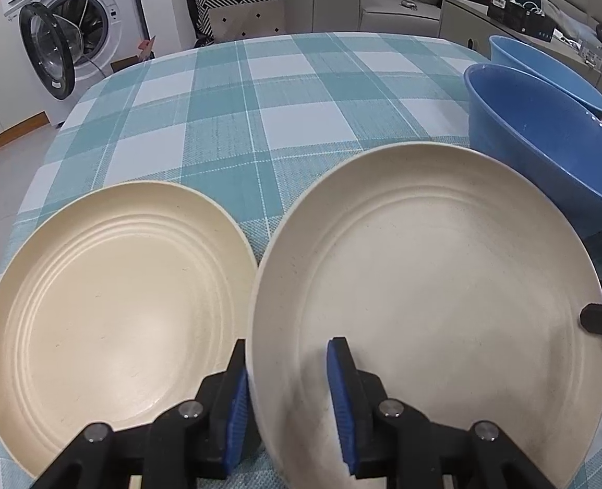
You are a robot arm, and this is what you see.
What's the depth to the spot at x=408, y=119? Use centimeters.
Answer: Somewhere near 29.2 centimeters.
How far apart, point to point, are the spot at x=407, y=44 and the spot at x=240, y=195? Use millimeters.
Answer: They're about 433 millimeters apart.
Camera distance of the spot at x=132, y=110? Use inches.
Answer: I'd estimate 12.6 inches.
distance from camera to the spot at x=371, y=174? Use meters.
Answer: Depth: 0.158 meters.
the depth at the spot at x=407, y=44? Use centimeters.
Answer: The depth is 44.1 centimeters.
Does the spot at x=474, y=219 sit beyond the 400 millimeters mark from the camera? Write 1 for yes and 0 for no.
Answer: 0
